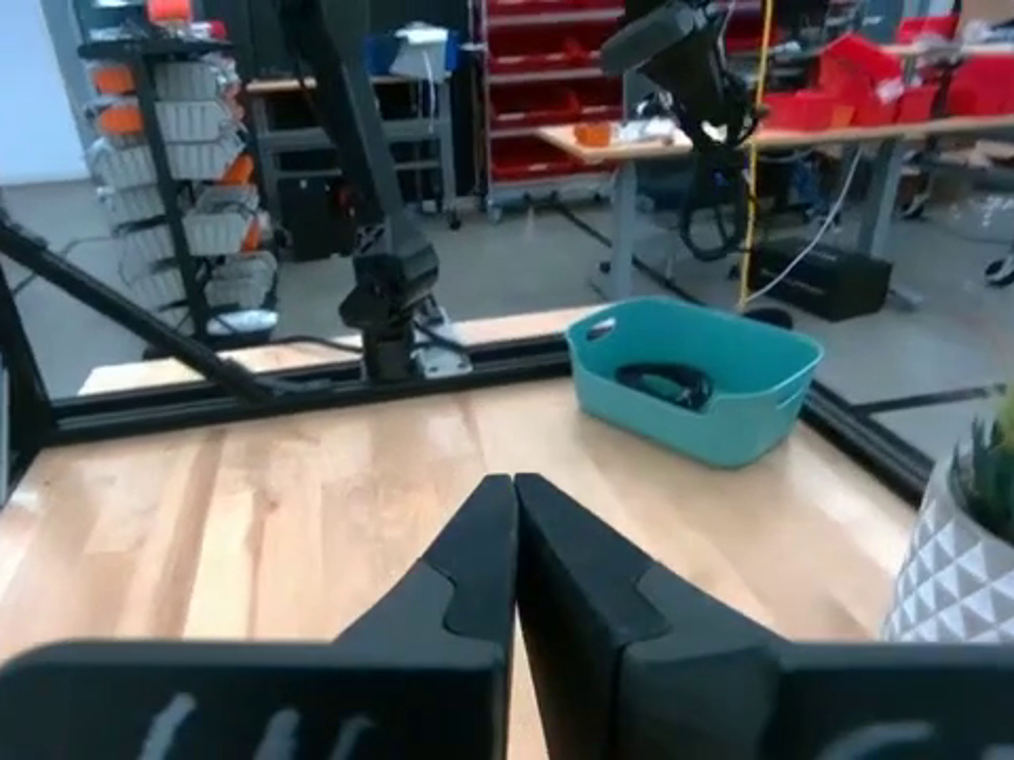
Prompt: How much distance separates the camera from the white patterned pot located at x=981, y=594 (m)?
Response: 0.298

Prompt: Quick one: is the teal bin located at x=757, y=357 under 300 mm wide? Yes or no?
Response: yes

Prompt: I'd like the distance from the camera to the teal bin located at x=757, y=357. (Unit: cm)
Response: 62.1

